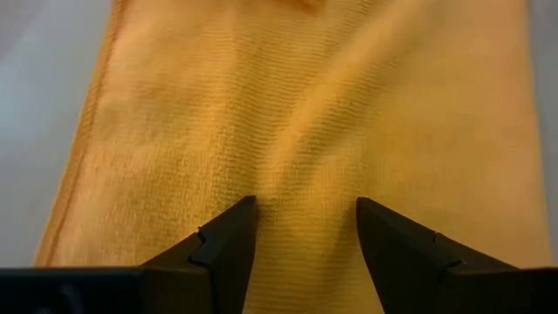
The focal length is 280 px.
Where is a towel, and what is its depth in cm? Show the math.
Location: (309, 104)
Edges: (70, 156), (539, 156)
Span in the image = 539 - 70 = 469 px
True span: about 19.5 cm
Depth = focal length * true span / span in the image = 280 * 19.5 / 469 = 11.6 cm
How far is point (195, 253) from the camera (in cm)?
6.3
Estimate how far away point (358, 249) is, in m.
0.109
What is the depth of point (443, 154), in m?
0.121
